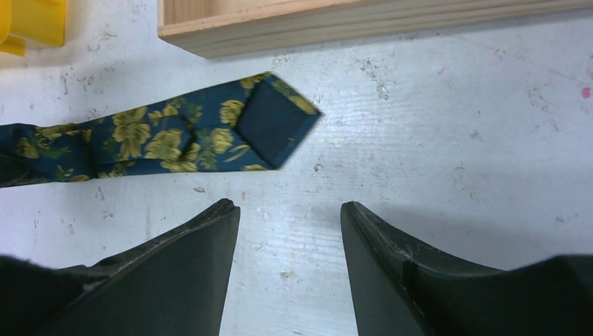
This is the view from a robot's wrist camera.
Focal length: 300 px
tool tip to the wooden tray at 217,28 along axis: 0.10 metres
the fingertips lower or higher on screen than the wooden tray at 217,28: lower
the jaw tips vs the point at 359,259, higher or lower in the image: higher
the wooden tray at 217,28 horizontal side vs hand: left
